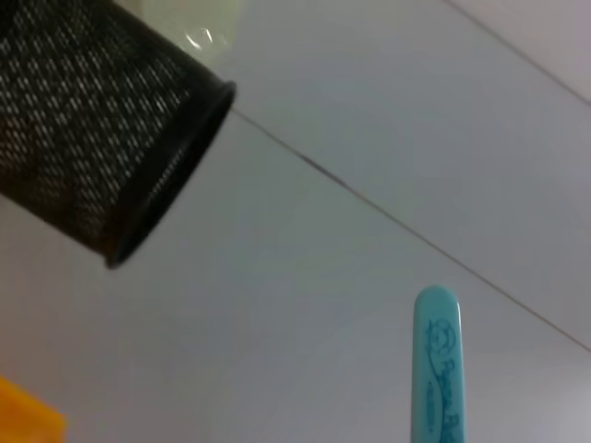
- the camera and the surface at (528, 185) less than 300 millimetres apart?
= no
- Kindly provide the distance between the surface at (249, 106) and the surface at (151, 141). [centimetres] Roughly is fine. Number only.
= 35
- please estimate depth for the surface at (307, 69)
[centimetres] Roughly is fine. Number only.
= 58
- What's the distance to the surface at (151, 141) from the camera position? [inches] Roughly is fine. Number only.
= 7
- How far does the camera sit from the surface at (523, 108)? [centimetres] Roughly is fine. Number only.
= 72
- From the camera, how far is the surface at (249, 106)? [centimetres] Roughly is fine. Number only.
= 52
